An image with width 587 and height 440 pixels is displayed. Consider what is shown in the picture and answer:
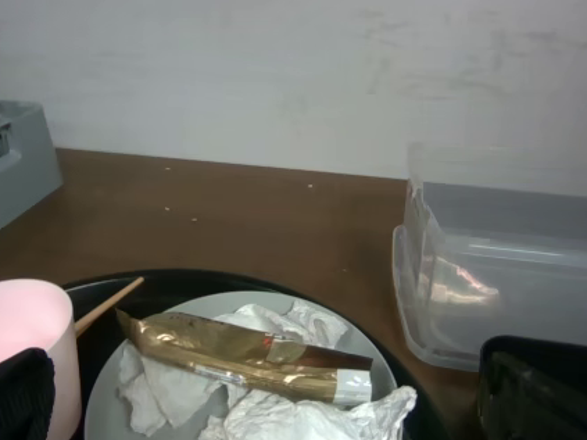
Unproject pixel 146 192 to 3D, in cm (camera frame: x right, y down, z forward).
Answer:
(-18.6, -3.5, 55.7)

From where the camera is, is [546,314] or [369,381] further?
[546,314]

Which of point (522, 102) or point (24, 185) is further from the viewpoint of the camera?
point (522, 102)

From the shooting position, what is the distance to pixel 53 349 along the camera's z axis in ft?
0.713

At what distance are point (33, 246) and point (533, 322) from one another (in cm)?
44.5

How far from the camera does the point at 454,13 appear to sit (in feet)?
1.693

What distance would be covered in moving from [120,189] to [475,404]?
0.456m

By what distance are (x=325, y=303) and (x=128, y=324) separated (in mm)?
164

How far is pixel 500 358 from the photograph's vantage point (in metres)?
0.092

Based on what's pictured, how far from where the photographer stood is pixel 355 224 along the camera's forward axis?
512mm

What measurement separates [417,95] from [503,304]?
339 millimetres

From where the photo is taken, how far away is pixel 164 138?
25.25 inches

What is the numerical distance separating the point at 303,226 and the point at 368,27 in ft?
0.826

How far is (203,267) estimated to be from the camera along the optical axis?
426 mm

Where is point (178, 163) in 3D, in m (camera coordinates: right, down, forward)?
(-0.167, -0.083, 0.643)

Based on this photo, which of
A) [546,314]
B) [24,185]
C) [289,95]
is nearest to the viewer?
[546,314]

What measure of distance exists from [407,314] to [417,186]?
10.0 centimetres

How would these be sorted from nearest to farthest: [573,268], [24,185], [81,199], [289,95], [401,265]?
[573,268]
[401,265]
[24,185]
[81,199]
[289,95]

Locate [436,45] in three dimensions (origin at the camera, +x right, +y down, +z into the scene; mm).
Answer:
(167, -206, 535)

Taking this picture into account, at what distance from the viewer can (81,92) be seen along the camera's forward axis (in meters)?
0.625

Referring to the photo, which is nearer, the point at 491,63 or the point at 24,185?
the point at 24,185

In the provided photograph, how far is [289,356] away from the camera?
286 millimetres

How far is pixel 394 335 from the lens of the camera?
0.359m
